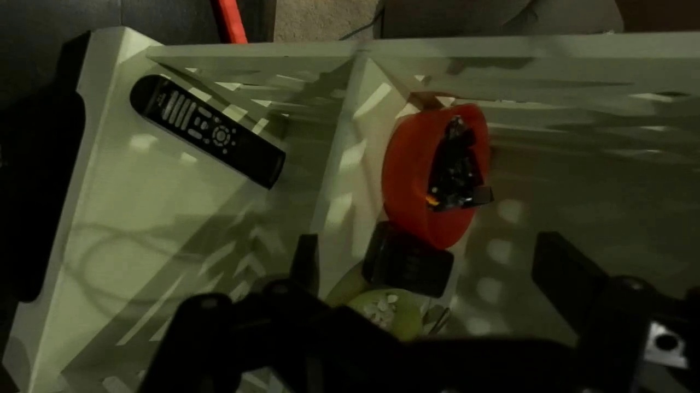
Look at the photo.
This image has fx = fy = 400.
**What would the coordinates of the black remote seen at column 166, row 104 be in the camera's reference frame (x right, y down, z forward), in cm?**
(-20.9, -10.7, 45.1)

